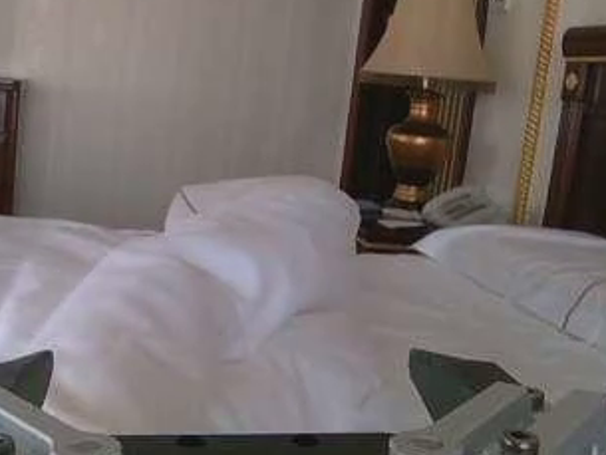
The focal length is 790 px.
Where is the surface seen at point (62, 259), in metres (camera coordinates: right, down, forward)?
(-0.431, 0.058, 1.367)

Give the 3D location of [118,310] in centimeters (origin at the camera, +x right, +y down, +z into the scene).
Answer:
(-9.1, 4.1, 38.0)

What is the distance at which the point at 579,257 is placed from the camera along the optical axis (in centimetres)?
168.4

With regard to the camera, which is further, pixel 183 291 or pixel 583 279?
pixel 583 279

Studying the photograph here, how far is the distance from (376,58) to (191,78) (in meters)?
1.309

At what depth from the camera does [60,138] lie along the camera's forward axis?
350.7cm

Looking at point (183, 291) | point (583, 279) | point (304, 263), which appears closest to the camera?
point (183, 291)

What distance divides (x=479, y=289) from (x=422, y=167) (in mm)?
904

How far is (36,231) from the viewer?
61.52 inches

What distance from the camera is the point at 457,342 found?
1.369 metres

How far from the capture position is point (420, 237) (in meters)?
2.167

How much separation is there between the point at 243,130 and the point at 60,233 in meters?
2.241

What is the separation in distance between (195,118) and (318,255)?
3.065m

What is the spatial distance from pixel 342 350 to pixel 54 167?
315.4 centimetres

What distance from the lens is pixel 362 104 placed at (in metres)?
3.750

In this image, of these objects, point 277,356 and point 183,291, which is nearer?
point 183,291

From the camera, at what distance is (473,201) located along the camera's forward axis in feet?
7.723

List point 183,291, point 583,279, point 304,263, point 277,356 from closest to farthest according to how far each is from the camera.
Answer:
1. point 183,291
2. point 277,356
3. point 304,263
4. point 583,279

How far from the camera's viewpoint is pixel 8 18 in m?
3.334

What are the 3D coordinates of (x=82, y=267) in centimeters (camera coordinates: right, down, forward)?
(-38.3, 7.0, 132.9)

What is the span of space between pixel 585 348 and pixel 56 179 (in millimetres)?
2699

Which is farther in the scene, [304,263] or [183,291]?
[304,263]

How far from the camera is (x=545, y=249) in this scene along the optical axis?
1732 millimetres
